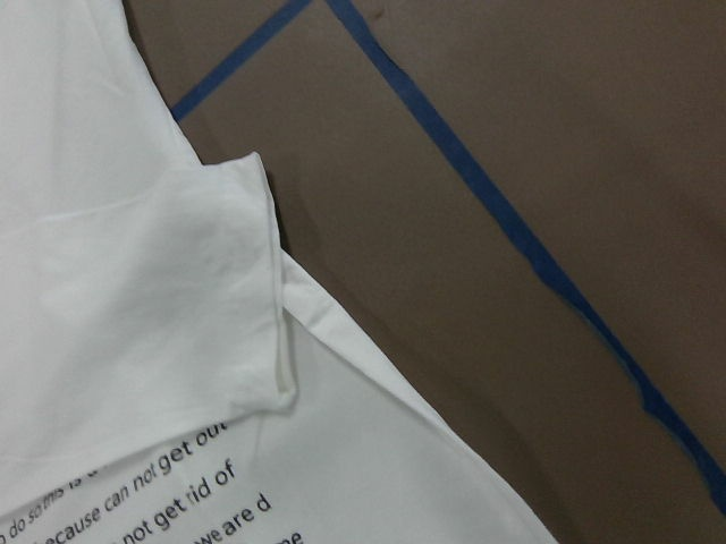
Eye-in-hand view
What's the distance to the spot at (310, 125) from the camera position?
About 0.267 metres.
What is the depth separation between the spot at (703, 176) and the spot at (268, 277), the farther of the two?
Looks like 0.044 metres.
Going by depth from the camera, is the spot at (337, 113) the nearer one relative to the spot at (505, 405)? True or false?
false
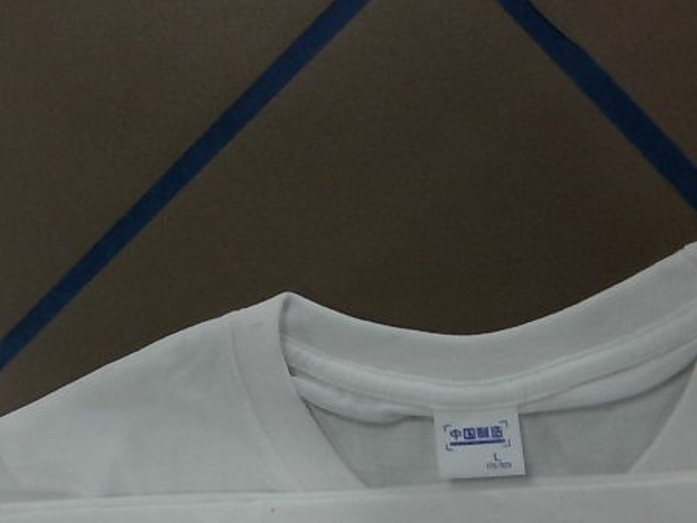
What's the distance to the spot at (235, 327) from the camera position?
About 0.282 metres.
